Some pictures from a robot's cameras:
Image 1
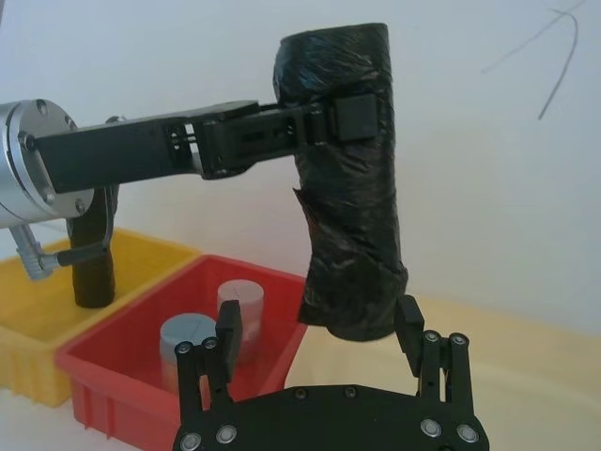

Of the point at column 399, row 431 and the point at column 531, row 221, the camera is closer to the point at column 399, row 431.
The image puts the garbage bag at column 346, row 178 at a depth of sixteen centimetres.
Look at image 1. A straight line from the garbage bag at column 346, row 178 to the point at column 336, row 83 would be four centimetres long.
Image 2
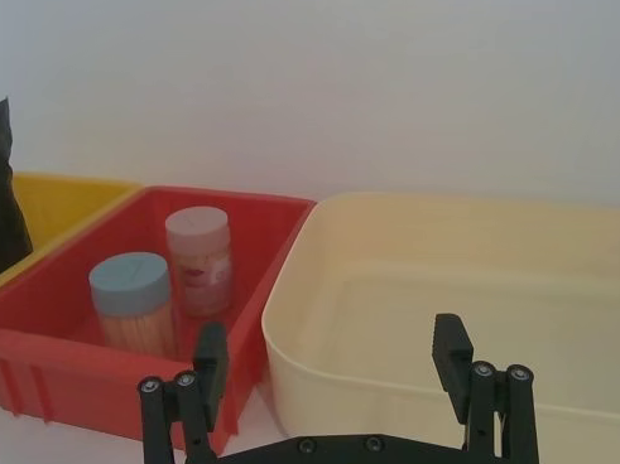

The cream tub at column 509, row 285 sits forty-six centimetres from the camera.
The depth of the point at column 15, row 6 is fifty-three centimetres.
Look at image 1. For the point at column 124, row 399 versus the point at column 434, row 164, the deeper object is the point at column 434, row 164.
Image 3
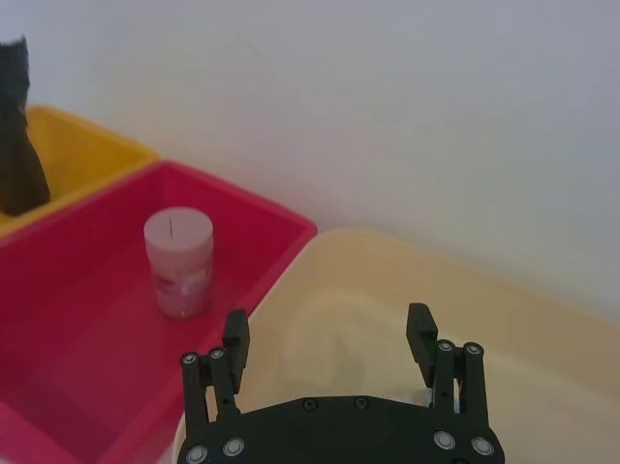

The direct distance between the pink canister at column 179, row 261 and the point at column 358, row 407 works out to twenty centimetres.
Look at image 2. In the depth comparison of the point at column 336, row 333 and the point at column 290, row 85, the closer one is the point at column 336, row 333.
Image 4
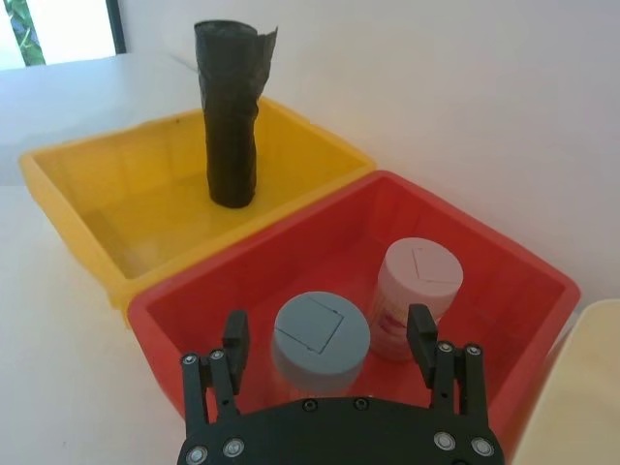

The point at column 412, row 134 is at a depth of thirty-nine centimetres.
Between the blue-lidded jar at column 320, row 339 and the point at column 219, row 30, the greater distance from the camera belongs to the point at column 219, row 30.
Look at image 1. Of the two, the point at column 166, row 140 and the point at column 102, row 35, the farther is the point at column 102, row 35.
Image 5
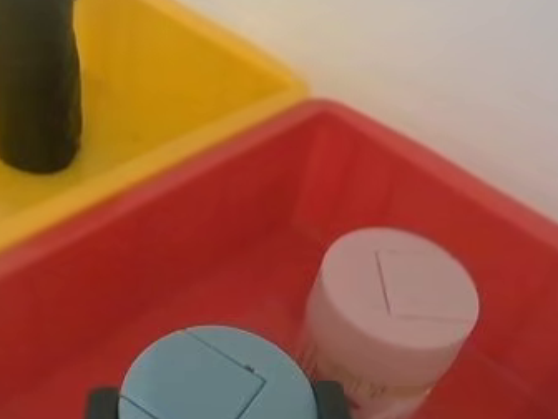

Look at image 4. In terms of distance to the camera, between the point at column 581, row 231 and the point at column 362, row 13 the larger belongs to the point at column 362, row 13.
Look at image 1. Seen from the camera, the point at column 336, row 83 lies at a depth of fifteen centimetres.
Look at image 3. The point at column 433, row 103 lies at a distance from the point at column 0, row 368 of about thirty-nine centimetres.
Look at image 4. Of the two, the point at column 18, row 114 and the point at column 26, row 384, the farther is the point at column 18, row 114.
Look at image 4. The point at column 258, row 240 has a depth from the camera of twenty-six centimetres.
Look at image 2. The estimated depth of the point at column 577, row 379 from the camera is thirty-five centimetres.
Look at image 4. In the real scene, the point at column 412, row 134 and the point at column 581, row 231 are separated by eighteen centimetres, point to point.
